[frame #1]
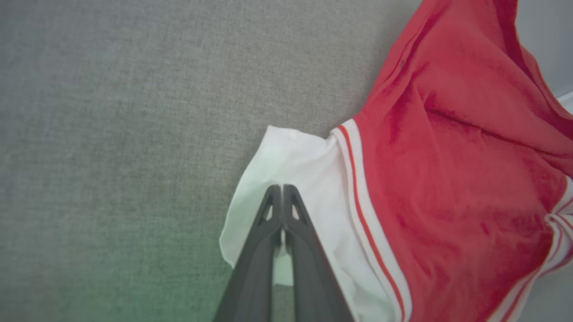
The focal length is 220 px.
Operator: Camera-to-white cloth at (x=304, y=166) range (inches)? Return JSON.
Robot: {"value_in": 4.8}
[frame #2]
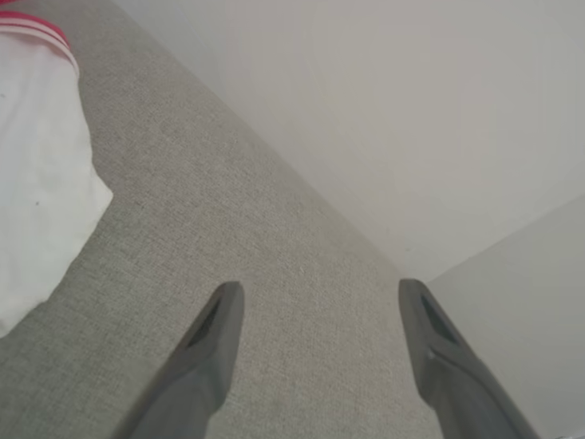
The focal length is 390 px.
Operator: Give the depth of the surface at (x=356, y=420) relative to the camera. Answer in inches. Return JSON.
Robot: {"value_in": 9.3}
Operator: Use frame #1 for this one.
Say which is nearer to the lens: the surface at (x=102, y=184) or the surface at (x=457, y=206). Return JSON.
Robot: {"value": "surface at (x=102, y=184)"}
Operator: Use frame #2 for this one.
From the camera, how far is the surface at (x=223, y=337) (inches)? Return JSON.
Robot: {"value_in": 3.2}
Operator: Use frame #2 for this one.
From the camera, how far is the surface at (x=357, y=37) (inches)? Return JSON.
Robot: {"value_in": 20.9}
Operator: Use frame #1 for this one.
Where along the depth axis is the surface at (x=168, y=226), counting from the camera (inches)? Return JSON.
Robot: {"value_in": 4.0}
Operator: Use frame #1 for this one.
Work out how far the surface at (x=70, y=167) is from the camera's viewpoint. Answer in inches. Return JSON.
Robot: {"value_in": 3.8}
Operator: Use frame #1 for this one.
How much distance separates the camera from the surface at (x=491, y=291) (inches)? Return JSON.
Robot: {"value_in": 6.4}
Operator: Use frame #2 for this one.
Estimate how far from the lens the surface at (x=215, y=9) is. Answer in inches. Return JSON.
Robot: {"value_in": 21.1}
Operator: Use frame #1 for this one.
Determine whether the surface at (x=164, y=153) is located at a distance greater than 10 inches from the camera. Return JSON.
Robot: {"value": false}
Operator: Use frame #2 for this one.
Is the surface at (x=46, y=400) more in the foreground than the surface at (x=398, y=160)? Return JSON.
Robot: {"value": true}
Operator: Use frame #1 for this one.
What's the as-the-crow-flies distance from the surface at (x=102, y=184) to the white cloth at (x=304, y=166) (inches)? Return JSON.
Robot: {"value_in": 3.9}
